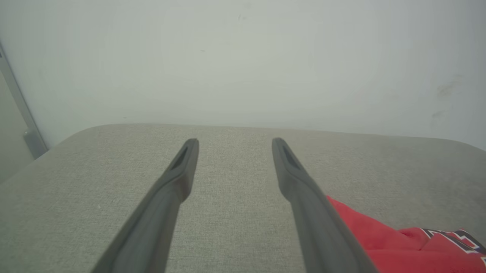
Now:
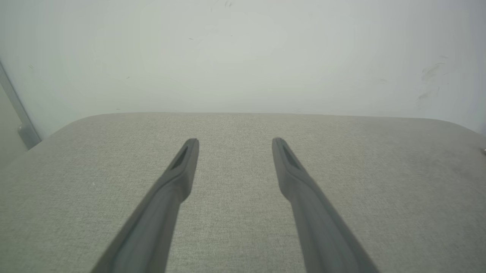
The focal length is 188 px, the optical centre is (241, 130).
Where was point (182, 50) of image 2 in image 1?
[193, 62]
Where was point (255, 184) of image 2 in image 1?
[269, 213]
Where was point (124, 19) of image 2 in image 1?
[136, 30]
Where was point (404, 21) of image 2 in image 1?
[420, 39]
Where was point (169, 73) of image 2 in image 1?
[179, 85]
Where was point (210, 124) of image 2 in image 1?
[220, 141]
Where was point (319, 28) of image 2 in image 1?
[332, 44]
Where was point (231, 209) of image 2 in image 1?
[244, 243]
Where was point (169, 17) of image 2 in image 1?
[181, 30]
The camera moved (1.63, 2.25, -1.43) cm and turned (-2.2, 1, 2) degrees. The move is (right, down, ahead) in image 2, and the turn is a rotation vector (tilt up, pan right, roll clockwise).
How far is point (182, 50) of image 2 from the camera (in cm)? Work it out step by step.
Same point in image 1: (193, 62)
Lens distortion: small
With the camera's turn undone = (193, 62) rotated by (2.2, -1, -2) degrees = (186, 55)
Parallax in y = 55 - 50 = 5 px, too small to triangulate
Estimated depth ≈ 56.0 cm
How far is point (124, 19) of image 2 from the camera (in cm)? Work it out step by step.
Same point in image 1: (136, 30)
Lens distortion: small
With the camera's turn undone = (136, 30) rotated by (2.2, -1, -2) degrees = (126, 23)
Parallax in y = 23 - 19 = 4 px, too small to triangulate
Estimated depth ≈ 50.9 cm
